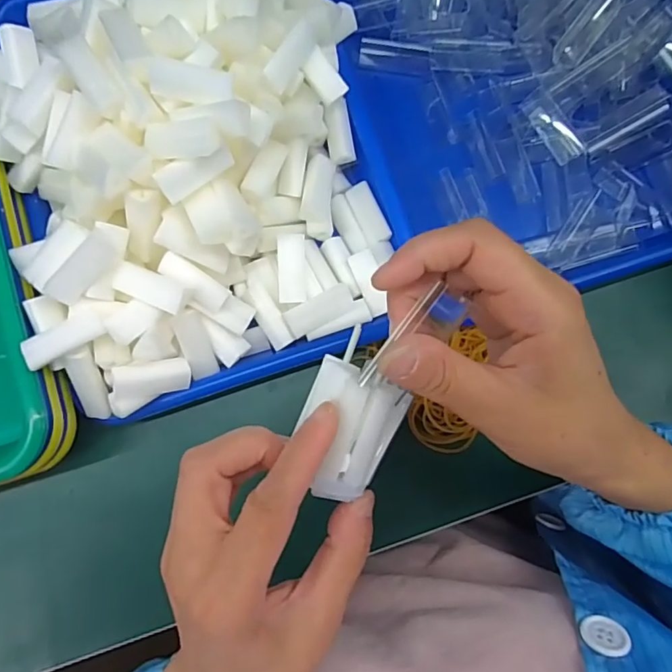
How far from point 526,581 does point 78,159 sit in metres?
0.365

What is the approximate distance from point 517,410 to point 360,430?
0.207 ft

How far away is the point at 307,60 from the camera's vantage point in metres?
0.316

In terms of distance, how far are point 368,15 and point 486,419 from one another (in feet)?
1.157

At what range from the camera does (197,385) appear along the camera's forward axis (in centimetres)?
32.7

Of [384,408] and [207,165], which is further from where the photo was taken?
[207,165]

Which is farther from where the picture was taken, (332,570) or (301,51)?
(301,51)

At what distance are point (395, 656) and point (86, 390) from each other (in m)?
0.227

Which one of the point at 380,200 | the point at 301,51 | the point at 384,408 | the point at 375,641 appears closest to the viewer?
the point at 384,408

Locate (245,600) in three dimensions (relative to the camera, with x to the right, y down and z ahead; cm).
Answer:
(-3.3, 9.6, 18.6)

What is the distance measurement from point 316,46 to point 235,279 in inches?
6.36

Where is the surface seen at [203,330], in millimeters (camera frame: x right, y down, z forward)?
(-86, -4, 321)

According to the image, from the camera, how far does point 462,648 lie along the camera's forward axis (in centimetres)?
26.0

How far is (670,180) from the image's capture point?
1.232ft

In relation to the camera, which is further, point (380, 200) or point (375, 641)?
point (380, 200)

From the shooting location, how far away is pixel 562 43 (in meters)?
0.351

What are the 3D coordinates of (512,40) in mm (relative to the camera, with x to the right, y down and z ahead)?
(129, -216, 361)

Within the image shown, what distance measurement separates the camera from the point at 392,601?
0.320 m

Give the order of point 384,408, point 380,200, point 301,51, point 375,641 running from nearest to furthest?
point 384,408, point 375,641, point 301,51, point 380,200

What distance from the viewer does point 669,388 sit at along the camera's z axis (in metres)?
0.371

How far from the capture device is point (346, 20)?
338mm

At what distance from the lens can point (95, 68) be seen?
0.270 meters

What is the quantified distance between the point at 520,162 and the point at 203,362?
26.7cm
